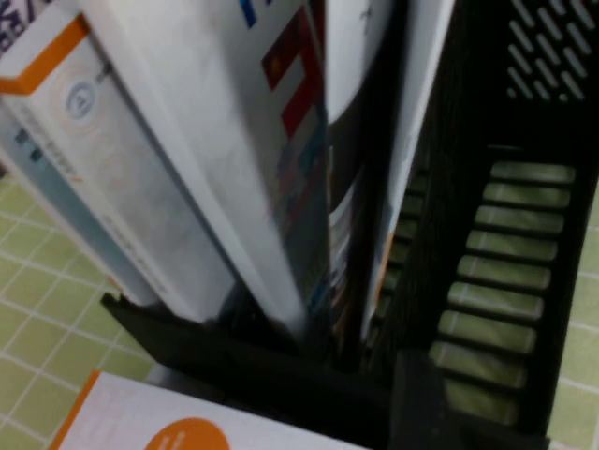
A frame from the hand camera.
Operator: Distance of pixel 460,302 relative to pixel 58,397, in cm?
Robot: approx. 29.6 cm
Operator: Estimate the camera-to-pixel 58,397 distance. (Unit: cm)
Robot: approx. 41.6 cm
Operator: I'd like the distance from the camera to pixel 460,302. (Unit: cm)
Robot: approx. 38.5 cm
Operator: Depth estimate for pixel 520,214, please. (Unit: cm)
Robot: approx. 41.1 cm
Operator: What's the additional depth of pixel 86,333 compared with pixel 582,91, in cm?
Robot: approx. 6.3 cm
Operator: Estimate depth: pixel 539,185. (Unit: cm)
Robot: approx. 41.8 cm
